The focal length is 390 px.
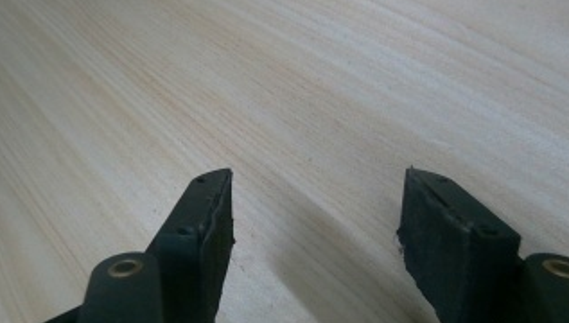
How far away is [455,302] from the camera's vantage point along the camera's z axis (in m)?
0.072

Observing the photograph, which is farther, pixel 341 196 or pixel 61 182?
pixel 61 182

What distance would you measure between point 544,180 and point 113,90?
0.537ft

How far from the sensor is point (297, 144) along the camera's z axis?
13.3cm

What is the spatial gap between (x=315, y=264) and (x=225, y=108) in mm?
68

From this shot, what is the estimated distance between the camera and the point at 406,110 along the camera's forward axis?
0.409 feet

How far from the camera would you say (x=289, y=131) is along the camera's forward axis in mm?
136

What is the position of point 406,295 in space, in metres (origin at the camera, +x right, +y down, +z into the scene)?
(0.034, 0.037, 0.107)

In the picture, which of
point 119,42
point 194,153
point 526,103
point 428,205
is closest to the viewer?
point 428,205

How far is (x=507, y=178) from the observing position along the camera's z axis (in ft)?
0.357

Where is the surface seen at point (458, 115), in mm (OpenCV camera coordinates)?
(53, -14, 119)

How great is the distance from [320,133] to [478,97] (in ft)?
0.163

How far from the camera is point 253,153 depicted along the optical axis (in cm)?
13.8

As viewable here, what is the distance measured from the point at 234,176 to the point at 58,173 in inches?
3.32

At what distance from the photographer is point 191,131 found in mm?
150

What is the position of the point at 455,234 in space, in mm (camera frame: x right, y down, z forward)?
(31, 13, 71)

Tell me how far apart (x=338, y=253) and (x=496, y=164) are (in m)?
0.052

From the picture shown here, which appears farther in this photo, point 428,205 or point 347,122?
point 347,122

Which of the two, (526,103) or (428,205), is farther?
(526,103)

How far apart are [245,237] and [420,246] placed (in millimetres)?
61

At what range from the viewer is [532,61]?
0.117 metres

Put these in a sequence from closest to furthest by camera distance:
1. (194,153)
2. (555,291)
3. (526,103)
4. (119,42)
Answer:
(555,291), (526,103), (194,153), (119,42)

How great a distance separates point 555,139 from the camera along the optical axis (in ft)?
0.354
